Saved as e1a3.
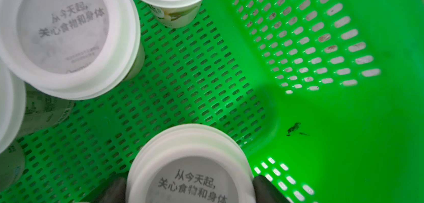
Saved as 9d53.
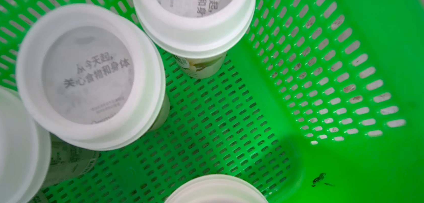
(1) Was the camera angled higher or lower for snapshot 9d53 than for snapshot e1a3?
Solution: higher
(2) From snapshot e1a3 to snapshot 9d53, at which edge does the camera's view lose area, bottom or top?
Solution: bottom
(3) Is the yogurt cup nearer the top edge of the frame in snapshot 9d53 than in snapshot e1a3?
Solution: no
